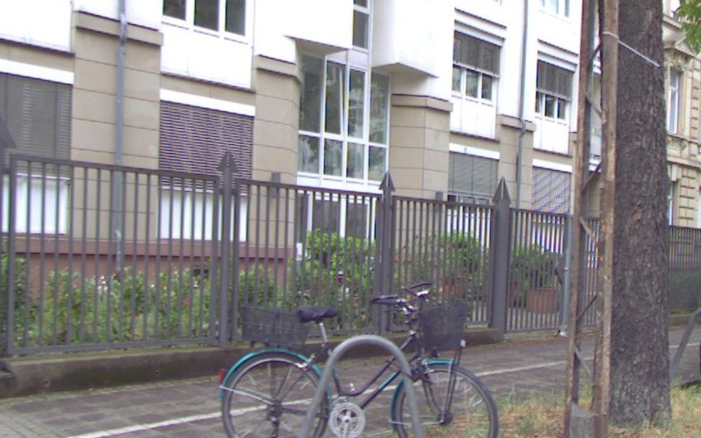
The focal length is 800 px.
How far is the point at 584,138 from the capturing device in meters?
5.57

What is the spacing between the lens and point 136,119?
1419 centimetres

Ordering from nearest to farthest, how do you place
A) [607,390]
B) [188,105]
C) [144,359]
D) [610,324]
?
[610,324], [607,390], [144,359], [188,105]

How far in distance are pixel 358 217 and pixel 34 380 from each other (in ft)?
14.3

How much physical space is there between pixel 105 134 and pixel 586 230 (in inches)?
399

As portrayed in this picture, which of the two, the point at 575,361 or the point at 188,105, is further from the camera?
the point at 188,105

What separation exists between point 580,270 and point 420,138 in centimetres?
1412

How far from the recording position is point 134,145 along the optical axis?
14.2m

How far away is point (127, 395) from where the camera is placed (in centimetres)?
695

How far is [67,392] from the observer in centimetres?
697

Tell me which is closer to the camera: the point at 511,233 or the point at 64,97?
the point at 511,233

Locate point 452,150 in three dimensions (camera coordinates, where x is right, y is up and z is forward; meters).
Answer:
(2.58, 1.65, 20.40)

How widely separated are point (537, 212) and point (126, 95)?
729 centimetres

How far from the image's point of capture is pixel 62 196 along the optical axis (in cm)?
1338

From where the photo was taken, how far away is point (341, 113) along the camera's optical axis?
18551 millimetres

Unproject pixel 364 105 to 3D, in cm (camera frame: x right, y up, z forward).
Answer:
(33, 256, 1899)

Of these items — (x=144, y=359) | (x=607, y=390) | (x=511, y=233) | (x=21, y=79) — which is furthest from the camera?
(x=21, y=79)

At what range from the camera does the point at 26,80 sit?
42.5ft

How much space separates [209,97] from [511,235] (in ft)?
21.4

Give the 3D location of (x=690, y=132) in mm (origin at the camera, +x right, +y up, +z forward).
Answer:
(12520, 3051, 29771)

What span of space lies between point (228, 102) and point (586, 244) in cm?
1097

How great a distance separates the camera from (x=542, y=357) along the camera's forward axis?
10.0 m

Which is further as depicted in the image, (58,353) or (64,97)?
(64,97)
